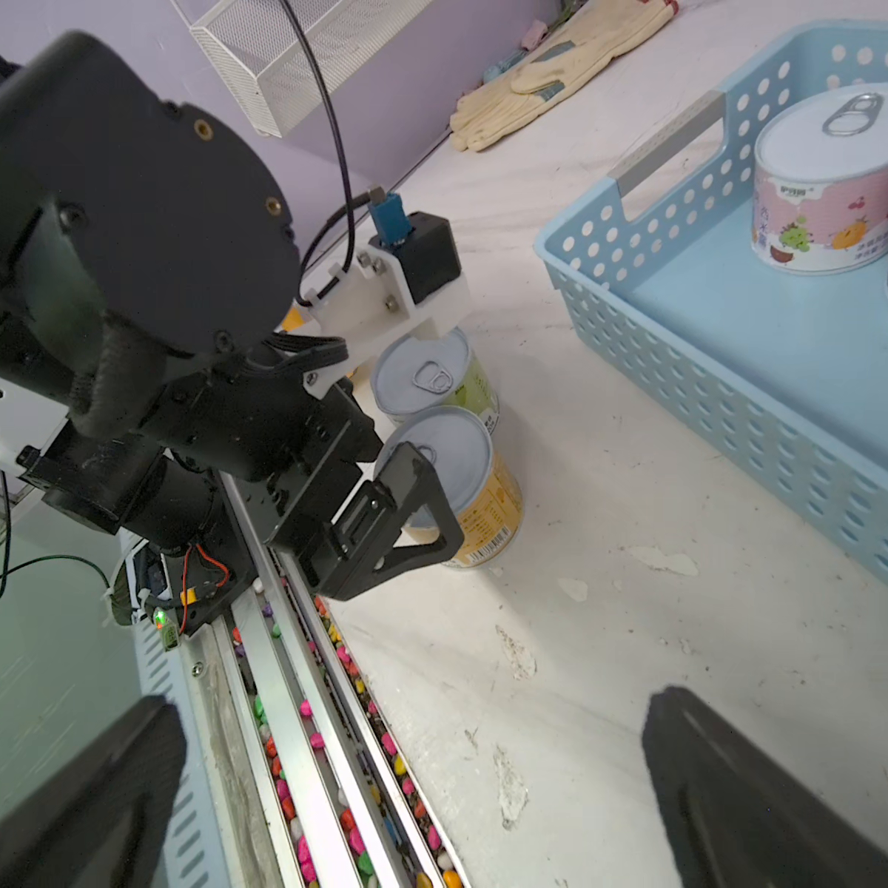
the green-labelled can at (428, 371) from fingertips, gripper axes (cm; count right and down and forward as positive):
1.1, 2.6, 25.2
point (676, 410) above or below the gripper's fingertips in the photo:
above
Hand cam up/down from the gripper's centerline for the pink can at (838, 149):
up
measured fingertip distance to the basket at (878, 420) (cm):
28.4
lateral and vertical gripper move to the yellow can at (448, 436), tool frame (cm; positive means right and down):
2.2, 4.5
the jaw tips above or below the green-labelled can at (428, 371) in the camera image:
below
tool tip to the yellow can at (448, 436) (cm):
20.7
